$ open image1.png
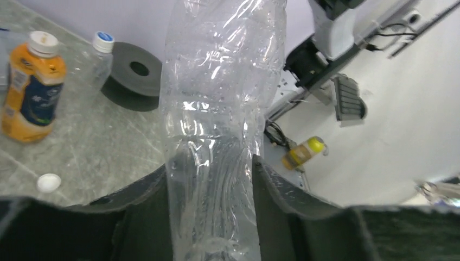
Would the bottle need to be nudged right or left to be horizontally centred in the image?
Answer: right
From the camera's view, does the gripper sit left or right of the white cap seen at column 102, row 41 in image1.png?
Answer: right
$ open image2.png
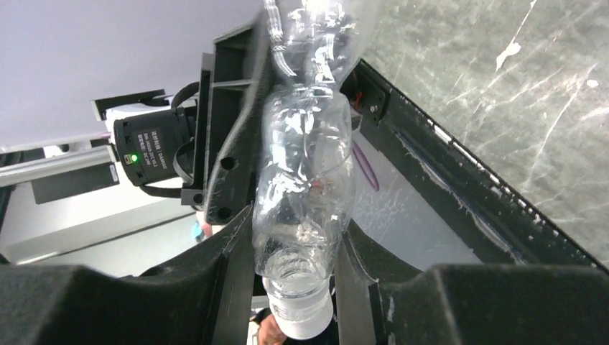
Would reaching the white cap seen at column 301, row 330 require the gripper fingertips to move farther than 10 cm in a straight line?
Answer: no
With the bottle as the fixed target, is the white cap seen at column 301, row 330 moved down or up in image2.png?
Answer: up
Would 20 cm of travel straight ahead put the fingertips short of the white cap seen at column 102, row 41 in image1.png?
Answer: yes
